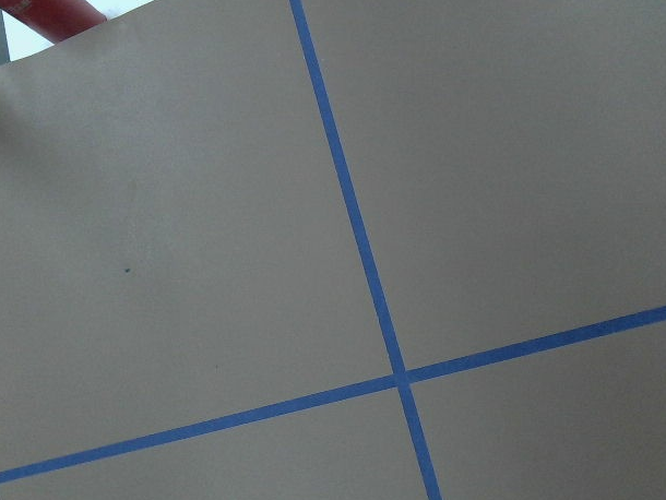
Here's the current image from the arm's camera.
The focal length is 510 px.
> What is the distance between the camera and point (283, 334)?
roughly 42.6cm
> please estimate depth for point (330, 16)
roughly 44.5cm
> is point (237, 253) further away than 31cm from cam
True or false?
true
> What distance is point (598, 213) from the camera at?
roughly 38.3cm
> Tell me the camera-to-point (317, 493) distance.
roughly 40.7cm
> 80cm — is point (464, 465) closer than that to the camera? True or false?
true
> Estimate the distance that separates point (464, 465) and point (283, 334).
roughly 17.4cm
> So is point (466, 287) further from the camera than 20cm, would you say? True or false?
true
